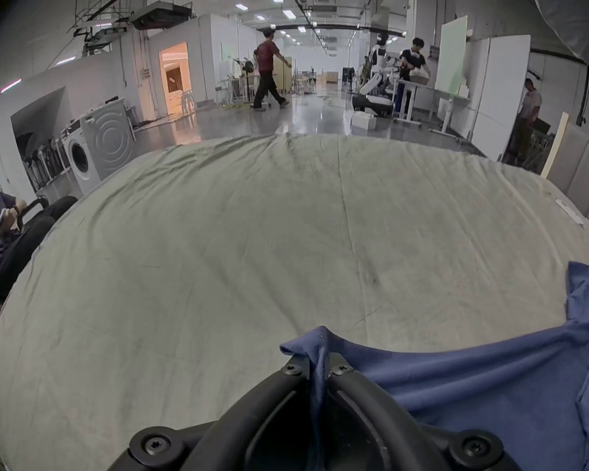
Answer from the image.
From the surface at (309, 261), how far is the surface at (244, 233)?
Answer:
About 4.5 in.
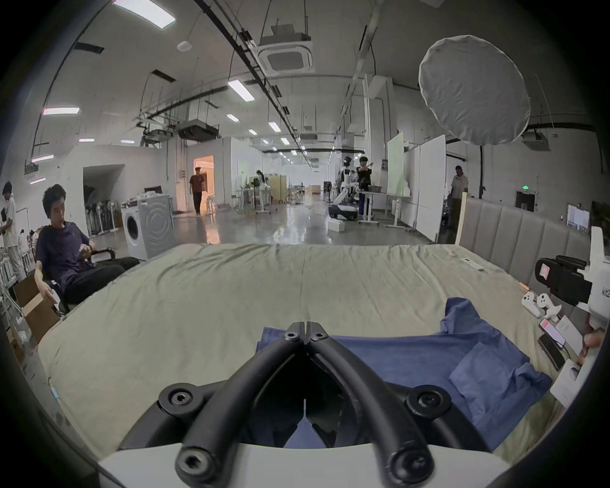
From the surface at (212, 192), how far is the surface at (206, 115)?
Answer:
About 123.6 in.
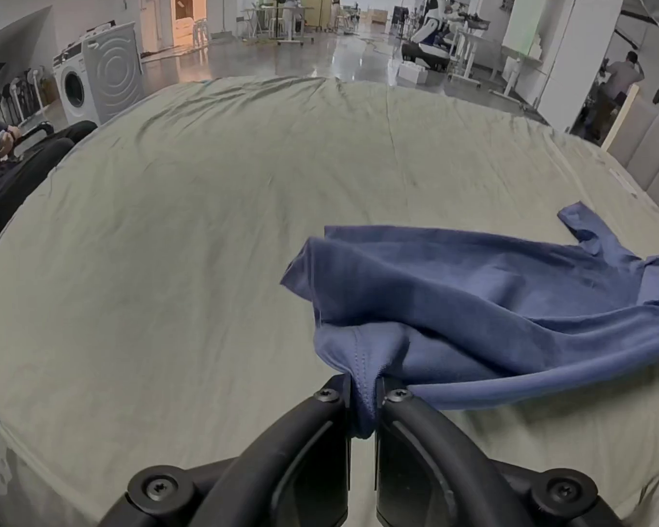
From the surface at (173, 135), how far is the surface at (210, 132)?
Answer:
About 3.9 in.
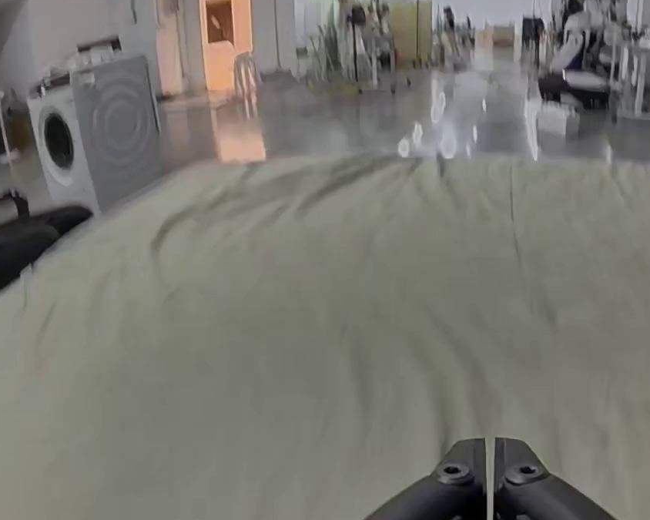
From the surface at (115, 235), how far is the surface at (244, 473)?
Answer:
About 25.7 in.
